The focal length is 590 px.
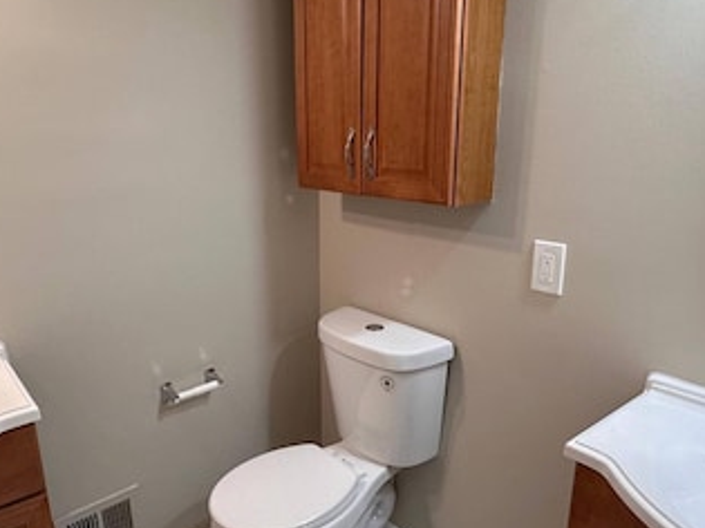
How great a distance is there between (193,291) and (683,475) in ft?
4.34

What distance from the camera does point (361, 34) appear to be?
1517 mm

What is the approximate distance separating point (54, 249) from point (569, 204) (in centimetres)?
128

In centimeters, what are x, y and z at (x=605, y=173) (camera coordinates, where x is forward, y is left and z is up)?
(133, -55, 19)

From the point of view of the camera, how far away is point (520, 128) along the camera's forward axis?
1457 millimetres

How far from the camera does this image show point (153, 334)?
1.72 metres

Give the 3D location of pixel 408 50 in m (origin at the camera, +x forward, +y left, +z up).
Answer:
(1.43, -0.13, 0.50)

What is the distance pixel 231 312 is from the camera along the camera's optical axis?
74.0 inches

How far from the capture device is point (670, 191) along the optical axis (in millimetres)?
1250

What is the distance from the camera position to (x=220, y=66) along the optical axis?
1.72m

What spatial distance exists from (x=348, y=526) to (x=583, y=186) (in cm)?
104

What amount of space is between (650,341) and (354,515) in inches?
33.8

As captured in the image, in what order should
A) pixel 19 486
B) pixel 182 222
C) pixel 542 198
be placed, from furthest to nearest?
pixel 182 222 > pixel 542 198 > pixel 19 486

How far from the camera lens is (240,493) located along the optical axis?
5.08 feet

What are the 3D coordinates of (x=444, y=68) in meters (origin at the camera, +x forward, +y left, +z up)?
(1.37, -0.20, 0.44)

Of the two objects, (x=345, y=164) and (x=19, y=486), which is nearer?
(x=19, y=486)

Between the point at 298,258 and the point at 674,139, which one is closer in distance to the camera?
the point at 674,139

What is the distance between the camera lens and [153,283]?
5.56 feet

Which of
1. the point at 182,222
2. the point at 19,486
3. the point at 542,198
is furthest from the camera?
the point at 182,222

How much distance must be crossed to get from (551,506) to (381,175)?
96 cm

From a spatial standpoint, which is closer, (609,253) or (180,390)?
(609,253)

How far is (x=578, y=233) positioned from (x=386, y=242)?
0.60 m

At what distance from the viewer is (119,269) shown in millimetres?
1622
